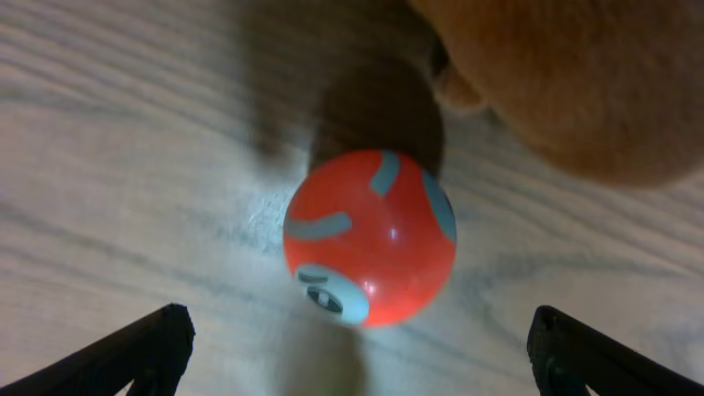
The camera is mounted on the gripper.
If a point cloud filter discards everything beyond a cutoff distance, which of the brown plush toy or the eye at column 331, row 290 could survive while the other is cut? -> the brown plush toy
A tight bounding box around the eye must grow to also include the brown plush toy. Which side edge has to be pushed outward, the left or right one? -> right
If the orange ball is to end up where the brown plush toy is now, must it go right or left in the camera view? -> right
